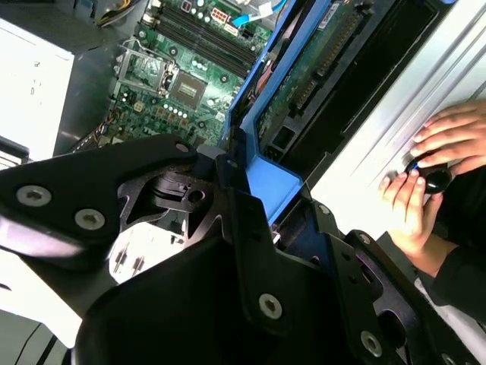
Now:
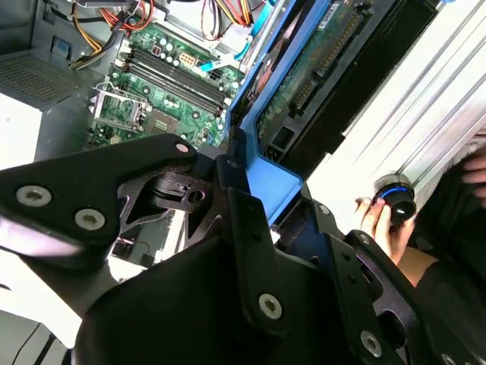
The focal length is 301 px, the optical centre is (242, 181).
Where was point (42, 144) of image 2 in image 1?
[71, 96]
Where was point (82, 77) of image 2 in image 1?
[108, 34]
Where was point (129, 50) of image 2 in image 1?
[158, 4]
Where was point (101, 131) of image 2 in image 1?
[124, 96]
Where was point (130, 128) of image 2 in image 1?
[155, 93]
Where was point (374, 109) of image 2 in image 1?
[410, 74]
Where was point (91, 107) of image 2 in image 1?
[116, 67]
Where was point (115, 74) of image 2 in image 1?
[141, 33]
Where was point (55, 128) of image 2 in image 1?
[83, 81]
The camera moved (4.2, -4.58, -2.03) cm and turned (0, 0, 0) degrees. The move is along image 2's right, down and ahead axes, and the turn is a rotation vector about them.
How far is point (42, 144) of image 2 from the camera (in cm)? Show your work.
In image 1: (71, 96)
Lens distortion: small
With the camera's turn undone = (71, 96) rotated by (0, 0, 0) degrees = (71, 96)
Parallax in y = 96 - 144 = -48 px
Pixels from centre = 96 - 181 = -85 px
Depth = (focal length * move down - pixels from centre * move ahead) / parallax = (301 * (-4.58) - (-85) * (-2.03)) / (-48) = (-1378.58 - 172.55) / (-48) = -1551.13 / (-48) = 32.3 cm
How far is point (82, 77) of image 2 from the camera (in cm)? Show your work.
In image 1: (108, 34)
Lens distortion: small
With the camera's turn undone = (108, 34) rotated by (0, 0, 0) degrees = (108, 34)
Parallax in y = 34 - 77 = -43 px
Pixels from centre = 34 - 181 = -147 px
Depth = (focal length * move down - pixels from centre * move ahead) / parallax = (301 * (-4.58) - (-147) * (-2.03)) / (-43) = (-1378.58 - 298.41) / (-43) = -1676.99 / (-43) = 39.0 cm
